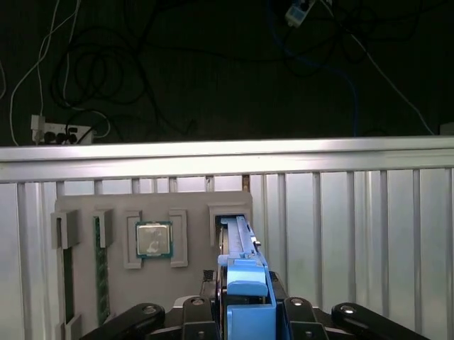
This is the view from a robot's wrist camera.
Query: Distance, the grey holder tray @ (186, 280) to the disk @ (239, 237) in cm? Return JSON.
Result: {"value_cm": 13.5}
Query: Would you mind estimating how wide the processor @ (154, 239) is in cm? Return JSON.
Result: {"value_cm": 3.7}
